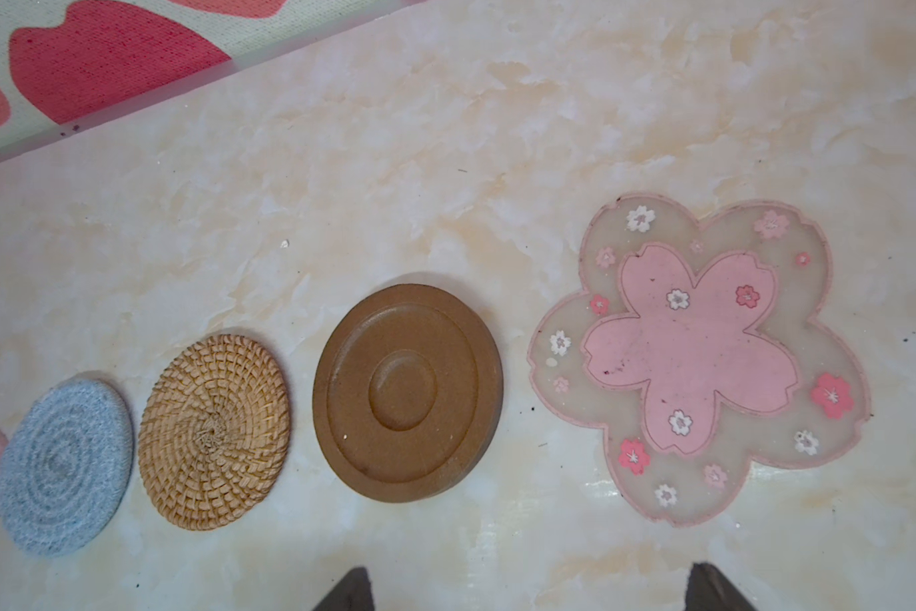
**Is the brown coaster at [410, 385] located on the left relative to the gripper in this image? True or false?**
true

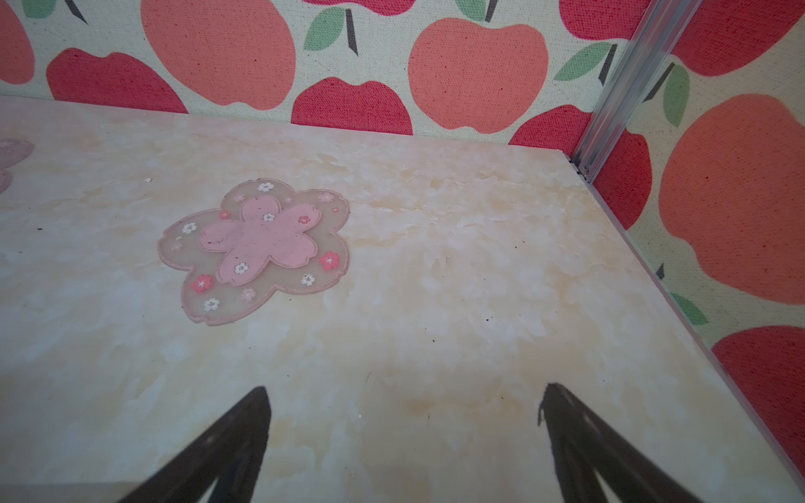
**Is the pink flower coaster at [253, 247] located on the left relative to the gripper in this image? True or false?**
true

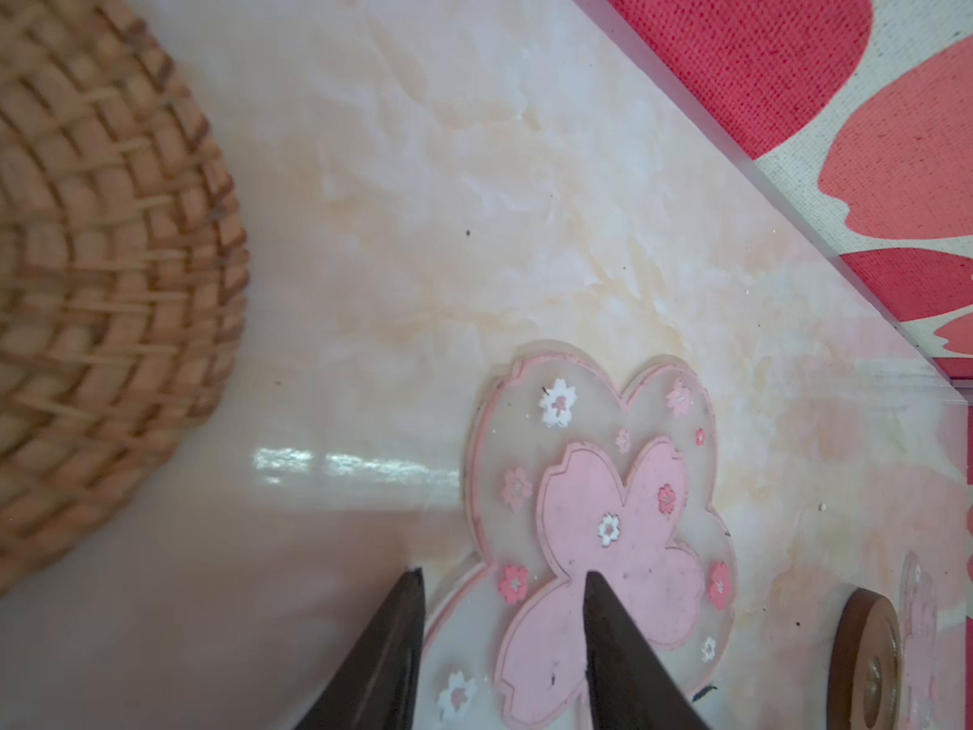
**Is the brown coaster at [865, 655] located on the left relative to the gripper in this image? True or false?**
false

